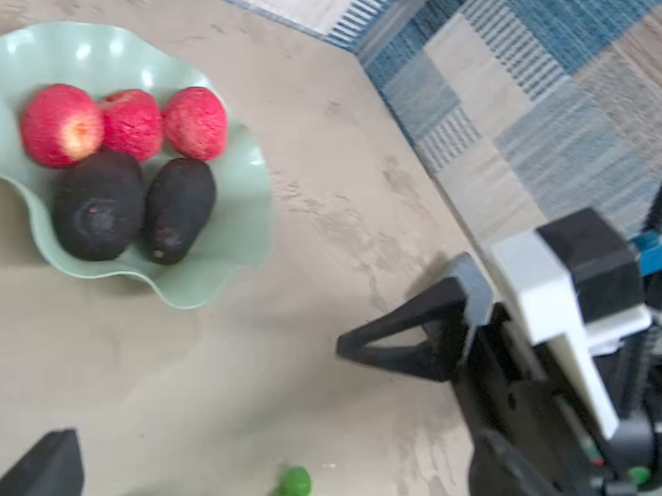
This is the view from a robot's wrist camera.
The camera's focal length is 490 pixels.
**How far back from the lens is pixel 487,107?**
~0.838 metres

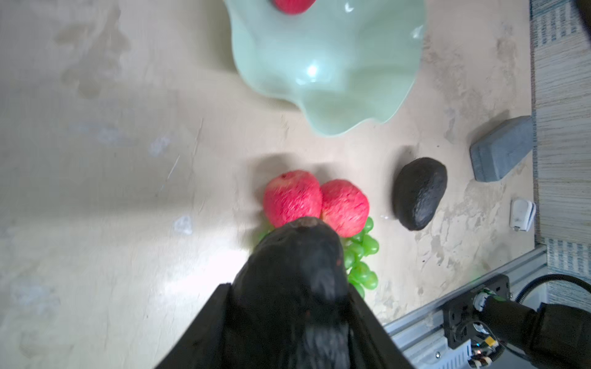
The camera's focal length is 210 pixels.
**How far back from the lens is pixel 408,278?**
~0.311 metres

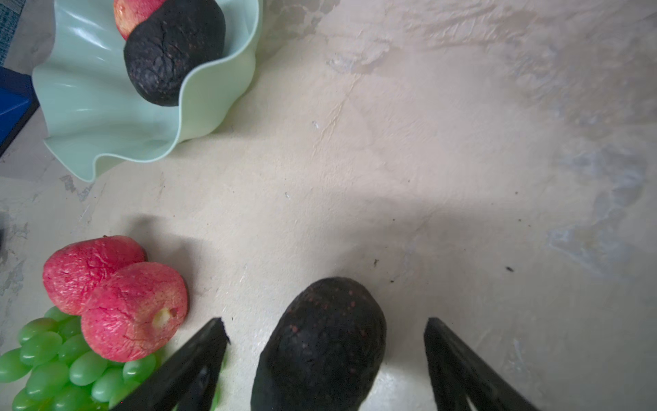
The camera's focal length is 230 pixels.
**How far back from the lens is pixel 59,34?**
~0.204 metres

